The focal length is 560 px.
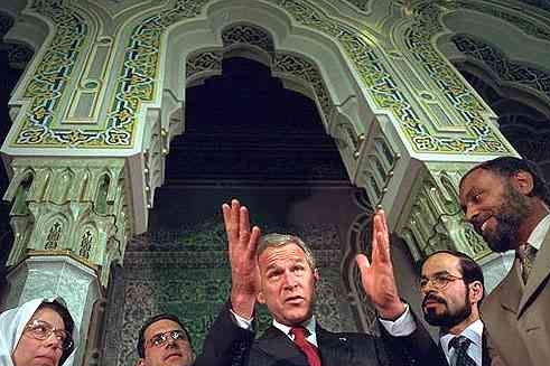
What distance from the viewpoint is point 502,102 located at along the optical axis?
435cm

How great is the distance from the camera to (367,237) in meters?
4.19

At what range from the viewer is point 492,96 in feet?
14.3

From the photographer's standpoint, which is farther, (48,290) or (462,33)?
(462,33)

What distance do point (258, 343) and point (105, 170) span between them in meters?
1.36

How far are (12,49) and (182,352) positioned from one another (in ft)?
8.56

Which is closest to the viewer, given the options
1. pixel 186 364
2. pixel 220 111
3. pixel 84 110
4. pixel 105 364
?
pixel 186 364

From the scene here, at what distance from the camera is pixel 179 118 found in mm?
3008

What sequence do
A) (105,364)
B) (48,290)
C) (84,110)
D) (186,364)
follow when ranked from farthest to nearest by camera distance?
(105,364) > (84,110) > (48,290) > (186,364)

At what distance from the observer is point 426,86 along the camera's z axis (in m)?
3.07

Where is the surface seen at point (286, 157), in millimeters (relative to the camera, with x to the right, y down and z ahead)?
(95, -219, 4766)

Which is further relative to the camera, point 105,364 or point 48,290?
point 105,364

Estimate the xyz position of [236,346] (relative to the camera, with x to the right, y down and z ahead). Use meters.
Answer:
(-0.07, 0.30, 1.03)

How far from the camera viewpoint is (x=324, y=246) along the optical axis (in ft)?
13.4

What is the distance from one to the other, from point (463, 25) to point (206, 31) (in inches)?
70.4

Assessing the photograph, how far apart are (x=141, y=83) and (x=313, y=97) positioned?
3.41ft

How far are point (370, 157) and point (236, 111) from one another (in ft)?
7.25

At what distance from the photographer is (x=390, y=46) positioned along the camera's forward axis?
343cm

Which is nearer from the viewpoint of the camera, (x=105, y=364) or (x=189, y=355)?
(x=189, y=355)

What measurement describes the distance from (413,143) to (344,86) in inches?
26.7

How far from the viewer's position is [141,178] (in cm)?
245

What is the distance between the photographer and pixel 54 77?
2.82 m

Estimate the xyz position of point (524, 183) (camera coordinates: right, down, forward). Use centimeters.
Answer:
(57, 0, 128)
